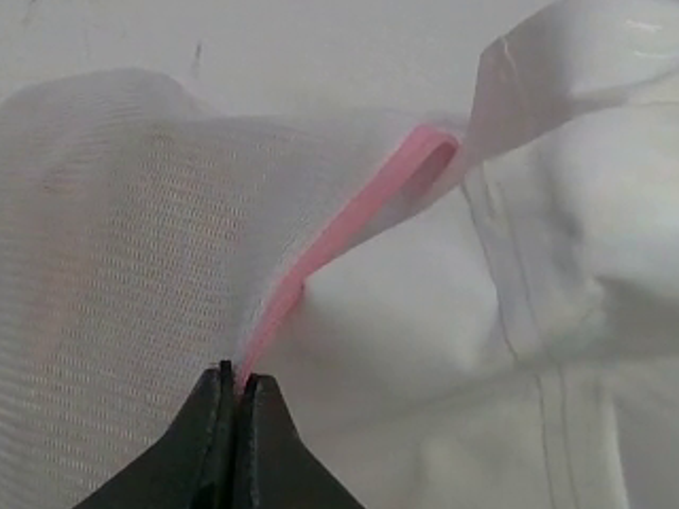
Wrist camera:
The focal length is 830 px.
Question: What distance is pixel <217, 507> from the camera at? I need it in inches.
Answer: Around 3.4 in.

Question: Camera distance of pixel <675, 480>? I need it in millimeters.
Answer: 164 mm, roughly.

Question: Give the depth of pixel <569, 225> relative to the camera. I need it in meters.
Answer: Around 0.144 m.

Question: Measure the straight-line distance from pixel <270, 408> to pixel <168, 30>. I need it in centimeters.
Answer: I get 23.6 cm.

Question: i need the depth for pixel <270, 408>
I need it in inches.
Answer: Depth: 4.8 in.

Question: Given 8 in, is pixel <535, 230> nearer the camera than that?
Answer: yes

